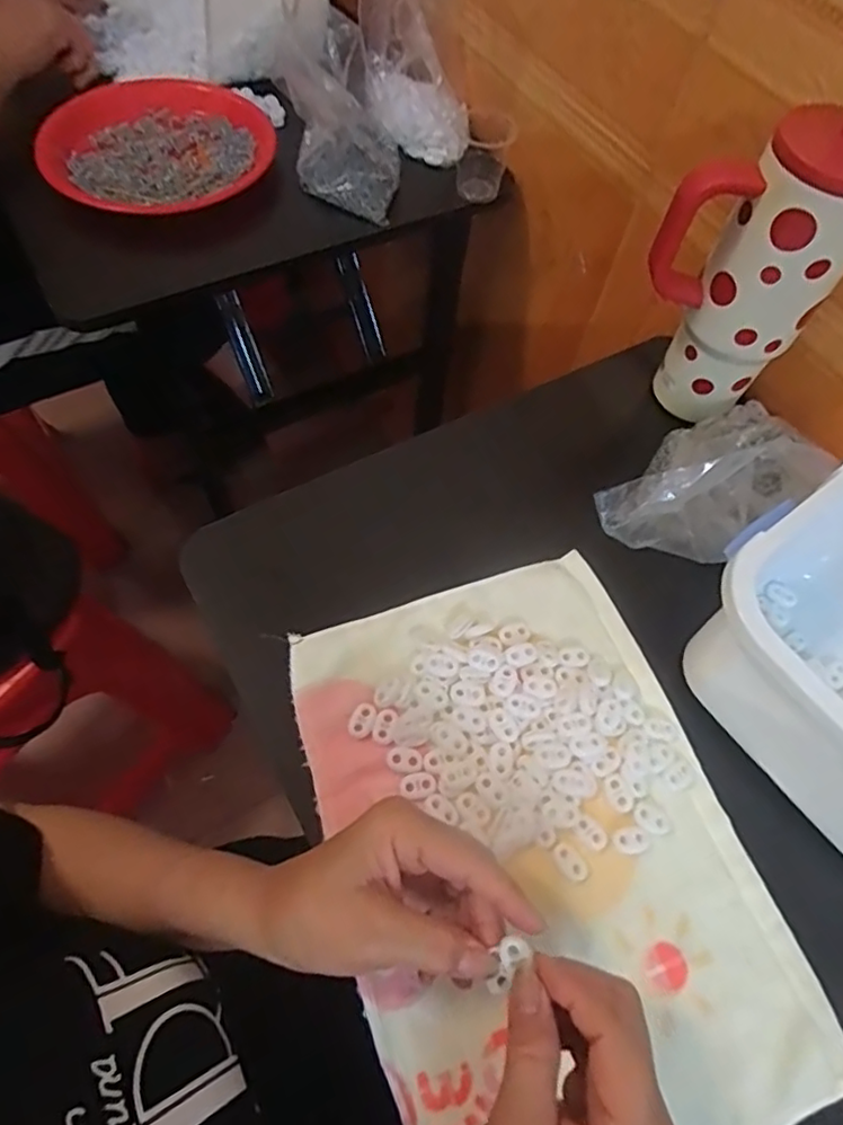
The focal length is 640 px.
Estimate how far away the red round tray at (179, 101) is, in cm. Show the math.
Endpoints: (34, 147), (277, 147)
Physical size ≈ 26.1 cm
Apparent size = 277 − 34 = 243 px
Depth = focal length × physical size ÷ apparent size = 640 × 26.1 ÷ 243 = 68.7 cm
